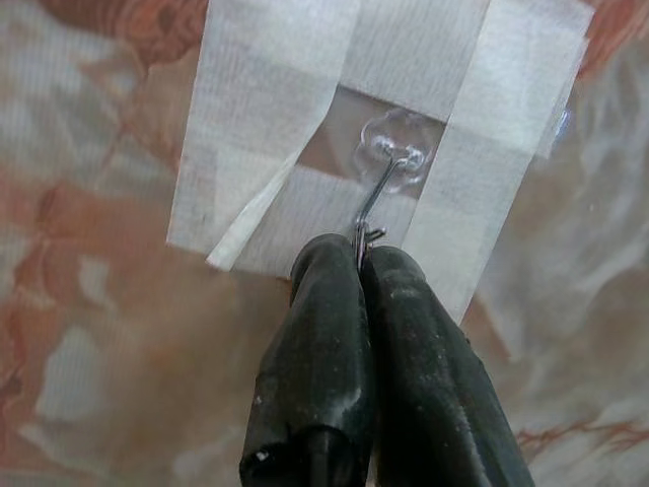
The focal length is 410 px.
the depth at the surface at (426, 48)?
10.3 cm.
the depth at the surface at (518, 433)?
17.9 cm.
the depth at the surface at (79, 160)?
9.6 cm.
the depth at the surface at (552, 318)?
15.4 cm.
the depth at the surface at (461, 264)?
13.3 cm.
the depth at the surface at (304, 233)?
11.5 cm.
